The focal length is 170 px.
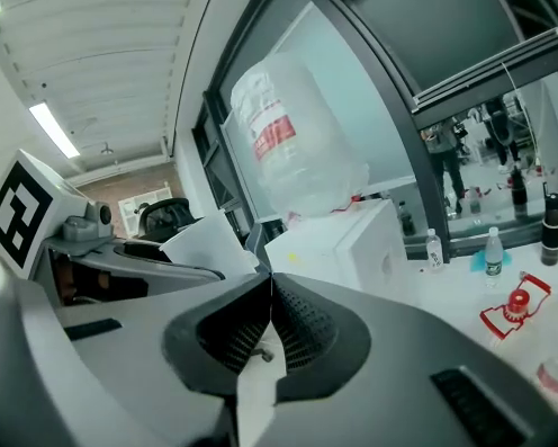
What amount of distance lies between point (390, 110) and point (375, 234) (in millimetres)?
594

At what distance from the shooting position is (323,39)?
2.016 ft

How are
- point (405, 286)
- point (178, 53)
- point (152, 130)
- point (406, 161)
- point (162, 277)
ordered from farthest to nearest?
point (152, 130) → point (178, 53) → point (406, 161) → point (405, 286) → point (162, 277)

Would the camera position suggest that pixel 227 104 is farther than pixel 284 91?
Yes

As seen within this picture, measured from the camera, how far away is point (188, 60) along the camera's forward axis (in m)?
1.138

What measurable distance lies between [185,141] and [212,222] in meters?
3.068

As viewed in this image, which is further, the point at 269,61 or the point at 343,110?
the point at 343,110

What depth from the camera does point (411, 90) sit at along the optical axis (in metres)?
0.474

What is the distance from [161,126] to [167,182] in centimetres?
109.2

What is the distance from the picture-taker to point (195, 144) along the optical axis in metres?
2.505

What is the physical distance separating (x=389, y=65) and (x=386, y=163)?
0.471 meters

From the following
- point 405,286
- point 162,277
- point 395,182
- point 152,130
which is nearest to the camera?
point 162,277

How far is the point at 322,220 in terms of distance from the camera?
431 mm

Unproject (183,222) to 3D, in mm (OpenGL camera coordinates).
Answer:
(-423, -5, -702)

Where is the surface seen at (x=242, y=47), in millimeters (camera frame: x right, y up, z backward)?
(-366, 1719, -1118)

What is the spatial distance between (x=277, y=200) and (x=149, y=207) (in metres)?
0.581

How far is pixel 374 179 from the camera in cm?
84.7

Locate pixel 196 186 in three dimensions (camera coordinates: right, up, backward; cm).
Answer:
(-131.7, 56.0, -247.8)

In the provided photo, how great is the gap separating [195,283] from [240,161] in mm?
1876

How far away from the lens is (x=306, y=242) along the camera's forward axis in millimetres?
375

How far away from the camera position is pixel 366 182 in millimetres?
374

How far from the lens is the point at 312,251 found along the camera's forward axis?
1.171 ft

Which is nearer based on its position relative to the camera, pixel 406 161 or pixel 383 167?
pixel 406 161
